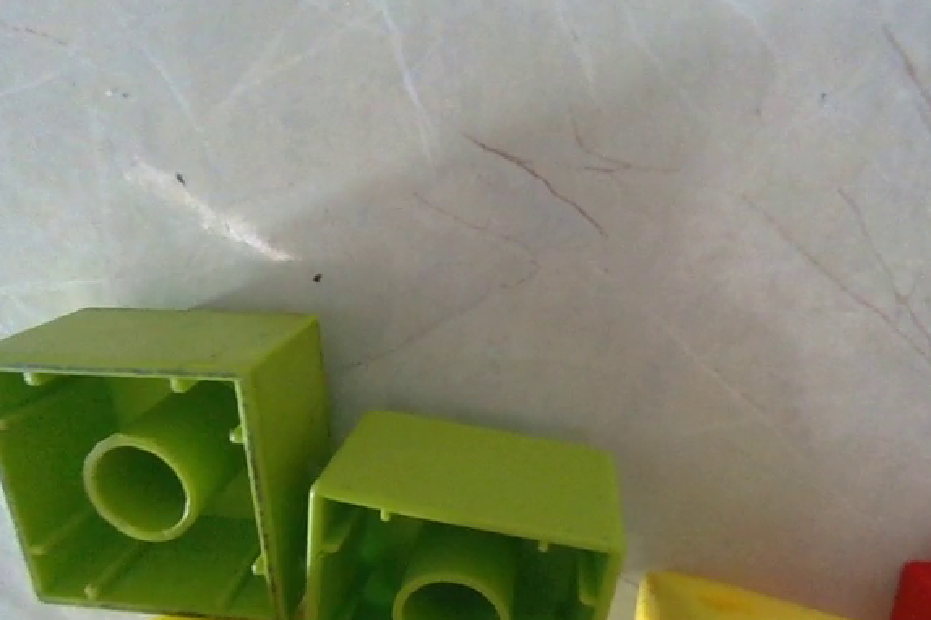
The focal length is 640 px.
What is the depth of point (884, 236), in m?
0.069
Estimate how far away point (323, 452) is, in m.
0.086
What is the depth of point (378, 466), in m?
0.070
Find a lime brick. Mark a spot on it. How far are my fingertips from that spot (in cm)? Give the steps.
Where the fingertips would meet: at (489, 601), depth ≈ 9.3 cm
Lime brick: at (454, 473), depth ≈ 7.0 cm
Ahead = object depth - fingertip depth = 7.0 - 9.3 = -2.3 cm
Right of the fingertips ≈ -0.4 cm
Down from the fingertips ≈ -2.3 cm
Straight-line distance = √(ahead² + right² + down²) = √((-2.3)² + (-0.4)² + (-2.3)²) = 3.3 cm
